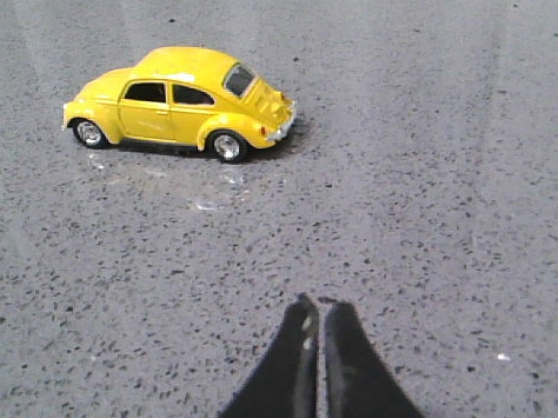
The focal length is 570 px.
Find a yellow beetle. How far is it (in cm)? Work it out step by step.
Pixel: (197, 98)
Edge pixels: (82, 91), (296, 113)
Apparent span = sqrt((296 - 82)^2 + (113 - 91)^2) = 215 px
Physical span ≈ 10.3 cm
Distance from the camera = focal length * physical span / apparent span = 570 * 10.3 / 215 = 27.3 cm
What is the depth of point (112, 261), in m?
0.214
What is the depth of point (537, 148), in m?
0.267
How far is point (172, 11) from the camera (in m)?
0.456
